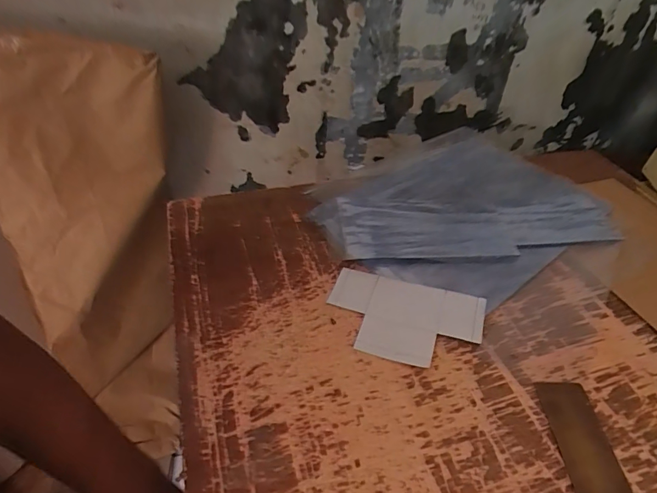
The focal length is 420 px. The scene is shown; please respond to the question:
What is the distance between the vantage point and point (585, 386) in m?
0.398

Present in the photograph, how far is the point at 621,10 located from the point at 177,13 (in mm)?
1024

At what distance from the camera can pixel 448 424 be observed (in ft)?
1.206

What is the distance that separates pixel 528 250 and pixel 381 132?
0.593 meters

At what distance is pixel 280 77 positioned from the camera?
88.6 cm

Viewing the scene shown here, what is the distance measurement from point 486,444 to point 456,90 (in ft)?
2.788

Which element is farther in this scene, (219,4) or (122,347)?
(122,347)

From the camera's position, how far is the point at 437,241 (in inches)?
20.72

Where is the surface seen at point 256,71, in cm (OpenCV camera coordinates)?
(-14.7, -36.3, 88.0)

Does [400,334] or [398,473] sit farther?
[400,334]

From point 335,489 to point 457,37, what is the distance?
90.0 cm

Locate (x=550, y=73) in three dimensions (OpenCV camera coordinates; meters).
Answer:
(0.575, -0.446, 1.041)

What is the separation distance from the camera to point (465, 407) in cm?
38.1

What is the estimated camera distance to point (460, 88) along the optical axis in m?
0.983

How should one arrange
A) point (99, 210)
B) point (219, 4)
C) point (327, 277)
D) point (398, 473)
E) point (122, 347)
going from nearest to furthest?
point (398, 473)
point (327, 277)
point (219, 4)
point (99, 210)
point (122, 347)

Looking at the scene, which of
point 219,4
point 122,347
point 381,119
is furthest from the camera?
point 122,347

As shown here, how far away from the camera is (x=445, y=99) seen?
99.5 cm

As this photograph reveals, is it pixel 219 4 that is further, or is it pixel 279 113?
pixel 279 113

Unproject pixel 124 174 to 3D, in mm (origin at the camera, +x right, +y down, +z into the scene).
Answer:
(-410, -147, 887)

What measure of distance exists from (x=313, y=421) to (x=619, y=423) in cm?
28.4

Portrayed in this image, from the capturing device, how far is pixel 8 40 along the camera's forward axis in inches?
26.35

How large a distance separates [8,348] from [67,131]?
1.696 ft

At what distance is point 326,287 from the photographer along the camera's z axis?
1.589 feet
